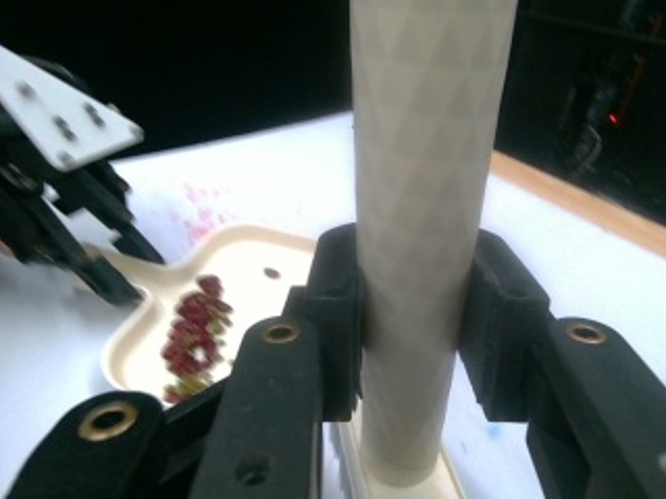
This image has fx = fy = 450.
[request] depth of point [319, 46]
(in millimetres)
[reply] About 1378 millimetres
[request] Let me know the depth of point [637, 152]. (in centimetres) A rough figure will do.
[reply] About 173 centimetres
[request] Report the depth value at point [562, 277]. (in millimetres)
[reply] About 369 millimetres
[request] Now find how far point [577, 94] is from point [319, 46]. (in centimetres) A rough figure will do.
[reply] About 104 centimetres
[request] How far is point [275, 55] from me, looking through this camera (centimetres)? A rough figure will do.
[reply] About 130 centimetres
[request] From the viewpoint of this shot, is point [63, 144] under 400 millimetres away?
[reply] Yes
